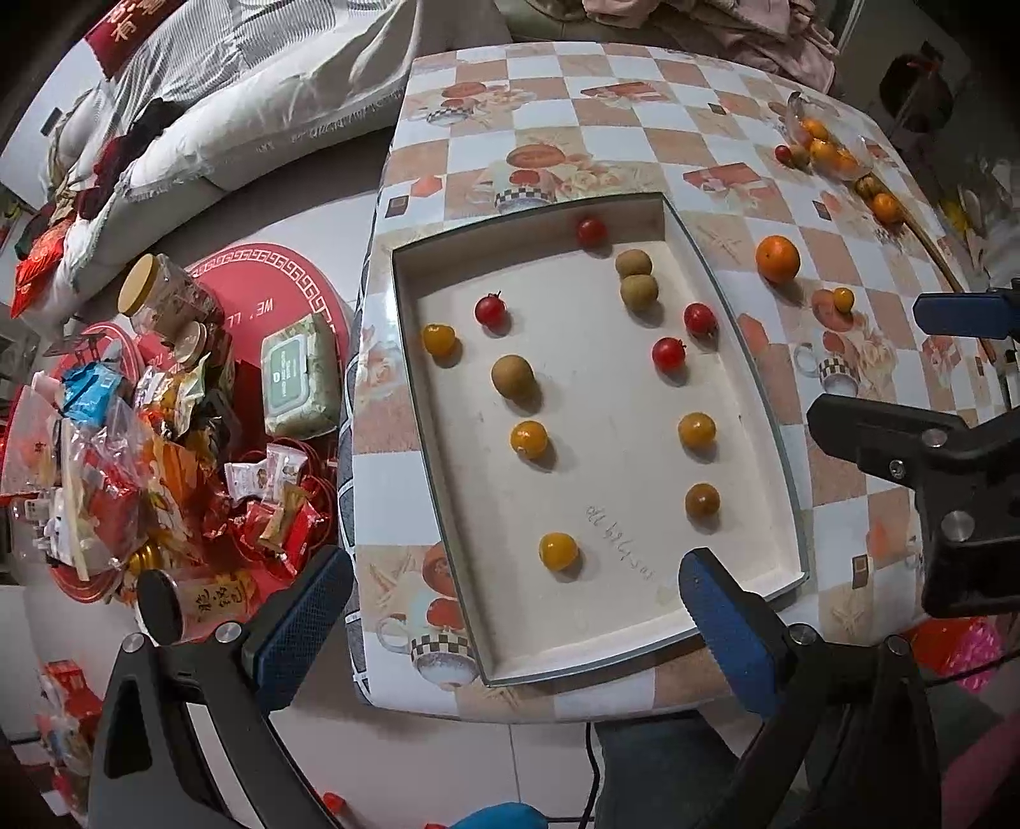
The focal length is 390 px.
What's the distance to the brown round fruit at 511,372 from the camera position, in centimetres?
23.5 cm.
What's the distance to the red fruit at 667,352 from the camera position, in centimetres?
23.3 cm.
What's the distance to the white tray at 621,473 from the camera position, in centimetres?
23.8 cm.
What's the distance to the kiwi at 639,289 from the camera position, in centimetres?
24.0 cm.
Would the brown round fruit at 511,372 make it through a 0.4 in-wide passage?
No.
